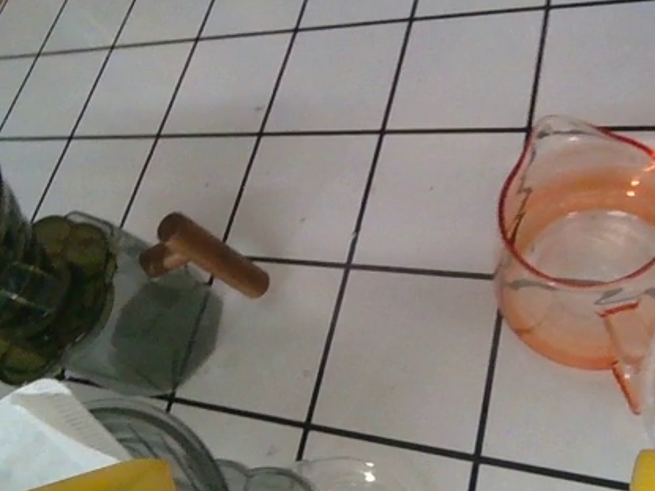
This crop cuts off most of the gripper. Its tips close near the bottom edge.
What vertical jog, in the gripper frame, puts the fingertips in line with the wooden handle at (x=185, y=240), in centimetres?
Move 7 cm down.
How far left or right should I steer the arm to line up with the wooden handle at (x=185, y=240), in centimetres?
Probably 11 cm left.
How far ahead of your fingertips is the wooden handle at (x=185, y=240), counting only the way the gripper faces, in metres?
Looks like 0.23 m.
